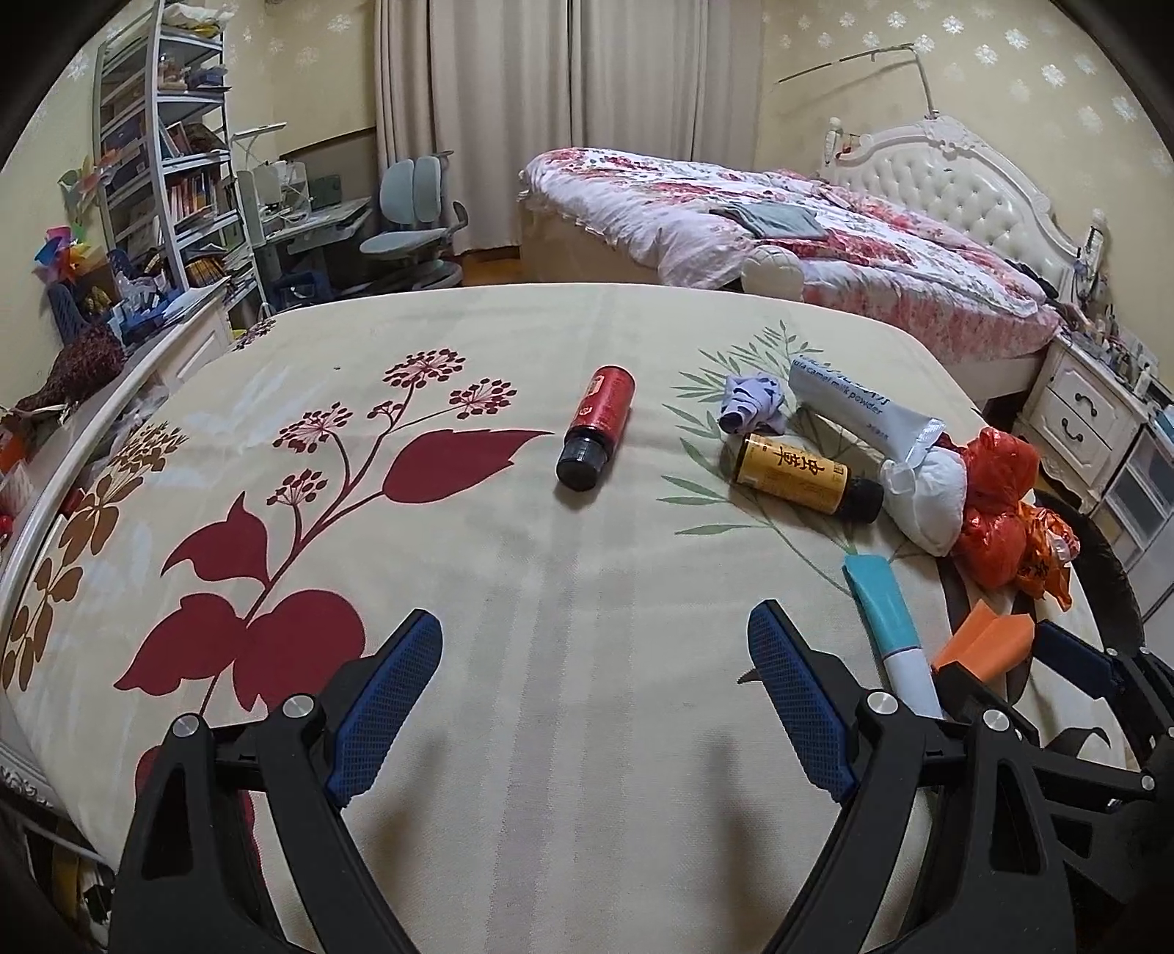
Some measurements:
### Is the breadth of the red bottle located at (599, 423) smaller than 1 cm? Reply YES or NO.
NO

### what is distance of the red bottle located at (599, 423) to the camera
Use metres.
about 0.199 m

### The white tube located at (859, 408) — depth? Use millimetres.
about 193 mm

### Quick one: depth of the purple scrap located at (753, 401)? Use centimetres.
about 21.1 cm

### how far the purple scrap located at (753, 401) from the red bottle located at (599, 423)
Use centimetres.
about 7.9 cm

